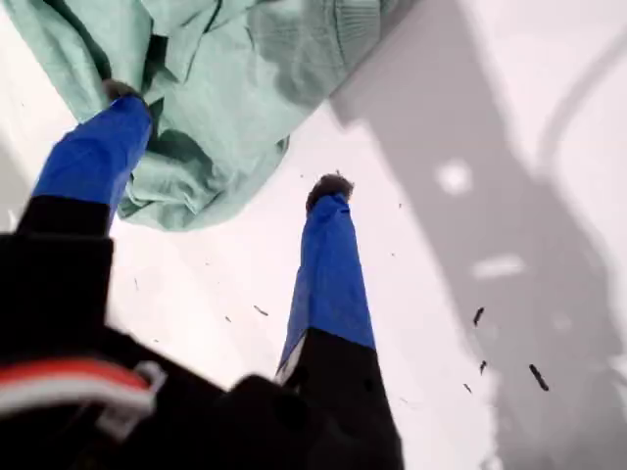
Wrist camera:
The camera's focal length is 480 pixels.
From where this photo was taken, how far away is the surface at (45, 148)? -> It's 38.5 cm away.
